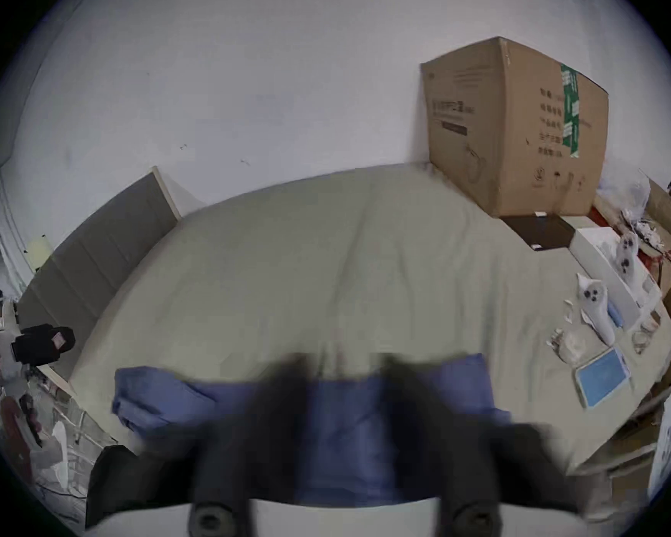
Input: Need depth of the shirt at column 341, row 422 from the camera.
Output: 8.5 in
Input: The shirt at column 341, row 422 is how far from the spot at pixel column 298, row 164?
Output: 42.0 in
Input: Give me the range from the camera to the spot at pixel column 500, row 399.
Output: 7.8 in
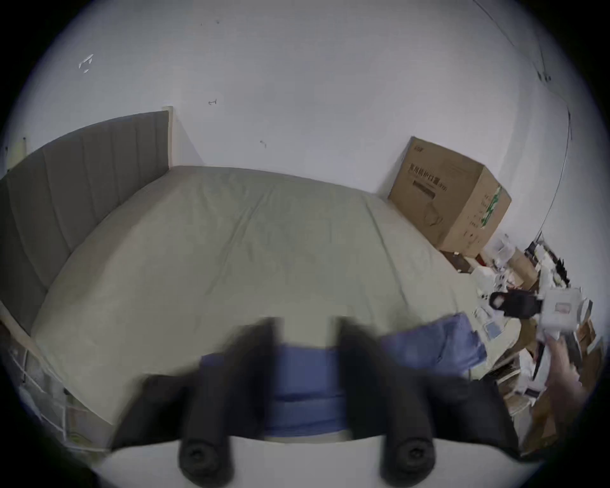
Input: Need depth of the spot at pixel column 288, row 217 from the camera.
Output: 24.9 in
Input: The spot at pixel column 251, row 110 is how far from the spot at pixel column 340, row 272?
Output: 37.5 in
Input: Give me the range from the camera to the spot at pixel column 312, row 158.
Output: 39.9 in
